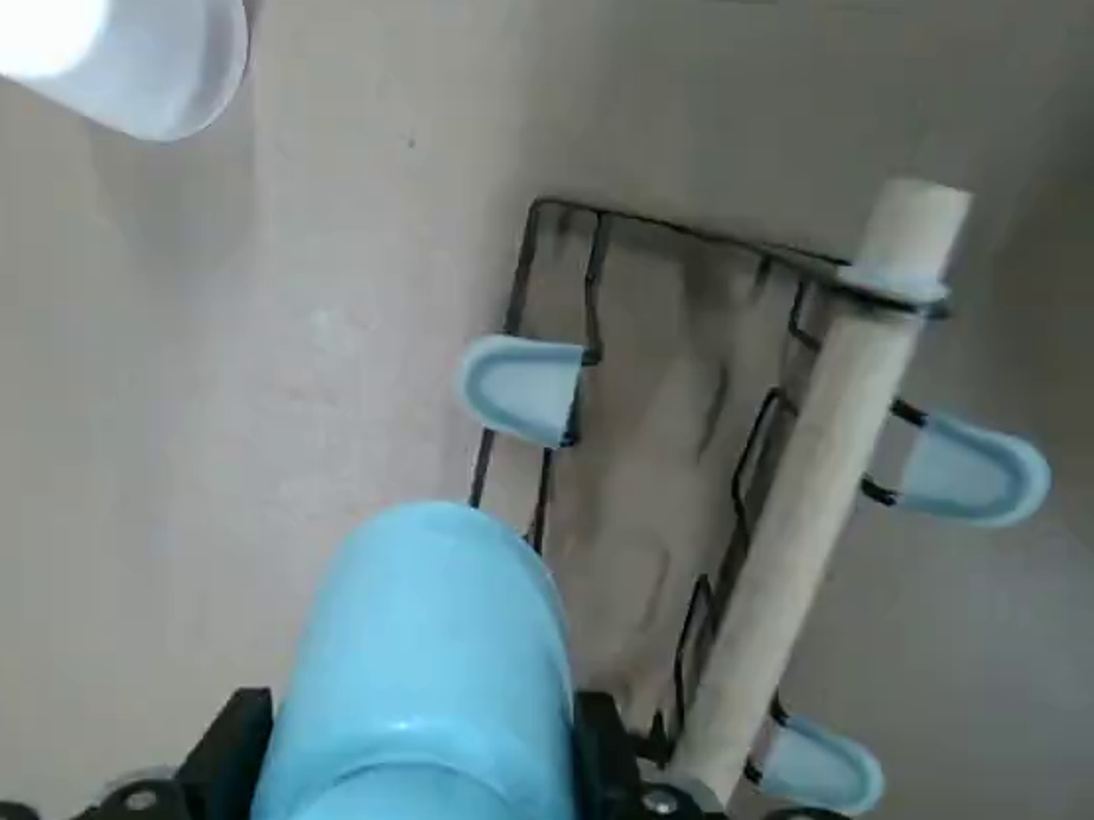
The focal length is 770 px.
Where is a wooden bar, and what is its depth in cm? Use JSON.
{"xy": [819, 464], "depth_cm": 12.6}
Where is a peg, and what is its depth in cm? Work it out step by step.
Position in the image: (521, 383)
Edges: (456, 380), (575, 398)
Apparent size = sqrt((575 - 456)^2 + (398 - 380)^2) = 120 px
True size ≈ 2.4 cm
Distance from the camera = focal length * true size / apparent size = 770 * 2.4 / 120 = 15.4 cm
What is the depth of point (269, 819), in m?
0.126
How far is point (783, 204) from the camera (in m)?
0.282
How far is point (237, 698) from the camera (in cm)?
14.0
